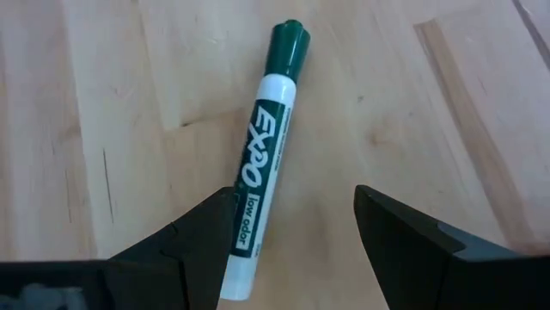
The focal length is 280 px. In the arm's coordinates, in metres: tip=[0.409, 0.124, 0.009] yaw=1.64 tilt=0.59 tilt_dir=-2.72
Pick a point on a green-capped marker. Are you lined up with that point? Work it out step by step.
Green-capped marker: pixel (257, 164)
Spot straight below the gripper: (304, 200)
Error right in the image ≈ -0.016 m
Error up in the image ≈ 0.014 m
Image right, in the arm's axes = (cos(yaw), sin(yaw)) = (cos(1.64), sin(1.64)) = (-0.069, 0.998)
Image up, in the arm's axes = (-sin(yaw), cos(yaw)) = (-0.998, -0.069)
Move = error right × image right + error up × image up = -0.016 × (-0.069, 0.998) + 0.014 × (-0.998, -0.069) = (-0.013, -0.017) m
New position = tip + move = (0.409, 0.124) + (-0.013, -0.017) = (0.396, 0.107) m
Length of the move = √((-0.013)² + (-0.017)²) = 0.021 m
Lined up (within 0.02 m)? 0.021 ≥ 0.02, so no
